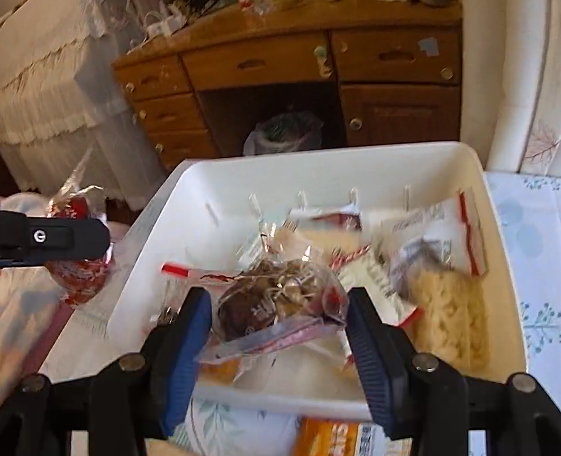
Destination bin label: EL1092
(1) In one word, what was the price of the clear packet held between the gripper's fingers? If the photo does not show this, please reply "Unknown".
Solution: Unknown
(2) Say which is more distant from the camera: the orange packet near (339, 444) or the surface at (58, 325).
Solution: The surface at (58, 325)
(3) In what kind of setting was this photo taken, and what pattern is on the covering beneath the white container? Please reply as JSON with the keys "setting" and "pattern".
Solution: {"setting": "indoor room", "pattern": "leafy plant print"}
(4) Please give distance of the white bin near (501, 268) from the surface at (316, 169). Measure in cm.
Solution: 21.5 centimeters
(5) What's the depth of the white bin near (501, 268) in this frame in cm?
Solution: 22.3 centimeters
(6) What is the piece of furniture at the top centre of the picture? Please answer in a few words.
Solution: A wooden desk with drawers
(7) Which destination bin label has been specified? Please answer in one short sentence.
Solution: The specified destination bin label is EL1092.
